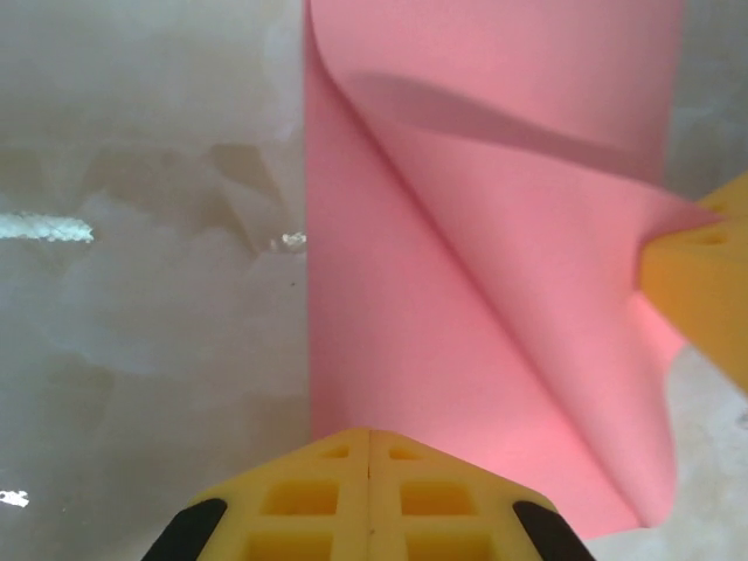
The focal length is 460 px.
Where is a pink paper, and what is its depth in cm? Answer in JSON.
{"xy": [486, 133], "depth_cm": 10.2}
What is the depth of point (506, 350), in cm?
11.2
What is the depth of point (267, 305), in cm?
9.1
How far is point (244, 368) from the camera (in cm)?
9.1
